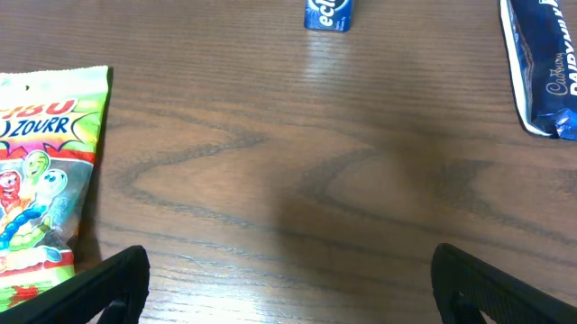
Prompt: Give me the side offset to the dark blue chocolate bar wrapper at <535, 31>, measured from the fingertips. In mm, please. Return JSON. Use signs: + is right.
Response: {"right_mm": 183}

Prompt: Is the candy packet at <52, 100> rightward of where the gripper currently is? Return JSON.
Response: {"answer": false}

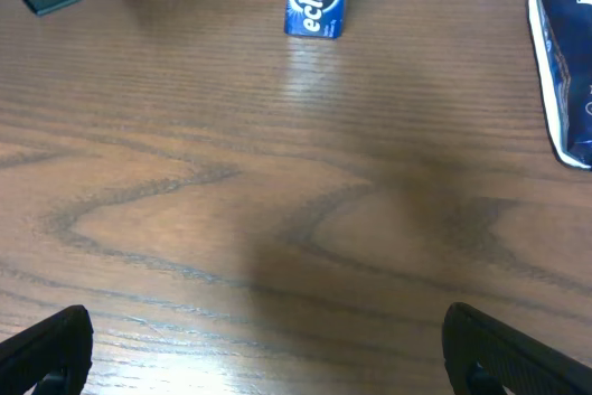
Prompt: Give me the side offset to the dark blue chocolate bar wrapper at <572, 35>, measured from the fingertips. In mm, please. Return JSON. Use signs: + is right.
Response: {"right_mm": 183}

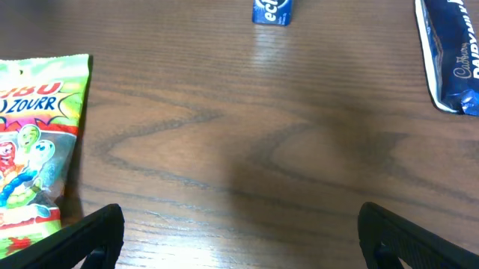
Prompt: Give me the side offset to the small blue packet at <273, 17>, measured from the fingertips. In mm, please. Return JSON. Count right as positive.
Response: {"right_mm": 34}

